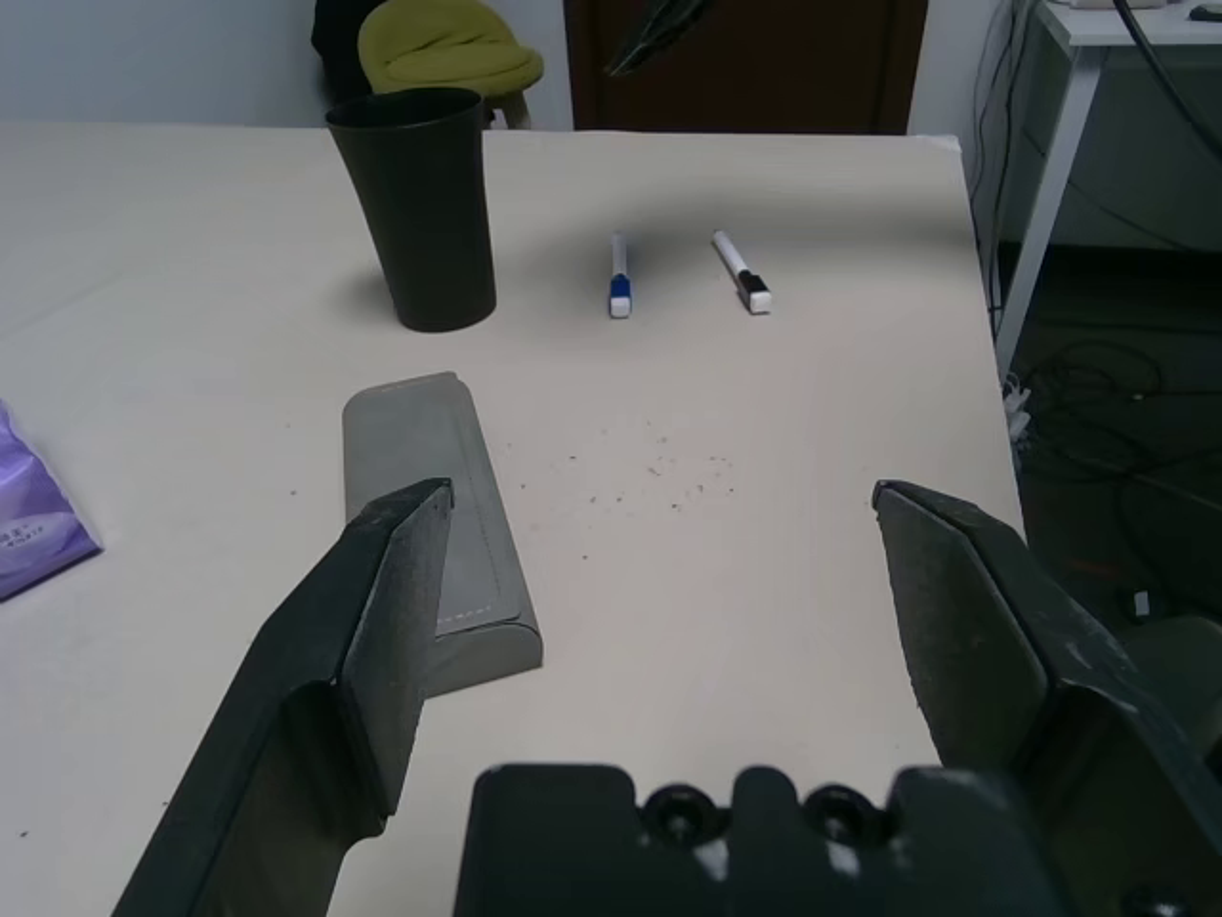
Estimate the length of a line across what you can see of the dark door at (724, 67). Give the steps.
Actual span ≈ 92.7 cm
Edge pixels: (571, 67), (915, 67)
Span in pixels = 915 − 571 = 344 px
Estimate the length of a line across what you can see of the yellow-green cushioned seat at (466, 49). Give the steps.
Actual span ≈ 37.4 cm
Edge pixels: (361, 49), (533, 49)
Span in pixels = 533 − 361 = 172 px
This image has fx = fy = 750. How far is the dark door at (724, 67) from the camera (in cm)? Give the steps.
Distance = focal length × actual span / span in pixels = 750 × 92.7 / 344 = 202.1 cm
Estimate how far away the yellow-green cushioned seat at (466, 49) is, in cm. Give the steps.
Distance = focal length × actual span / span in pixels = 750 × 37.4 / 172 = 163.1 cm
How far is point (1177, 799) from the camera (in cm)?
6.5
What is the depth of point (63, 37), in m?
1.52
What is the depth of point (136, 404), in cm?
39.3
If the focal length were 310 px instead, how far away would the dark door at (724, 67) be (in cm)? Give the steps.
Distance = focal length × actual span / span in pixels = 310 × 92.7 / 344 = 83.5 cm
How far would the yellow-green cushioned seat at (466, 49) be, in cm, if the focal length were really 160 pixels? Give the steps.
Distance = focal length × actual span / span in pixels = 160 × 37.4 / 172 = 34.8 cm
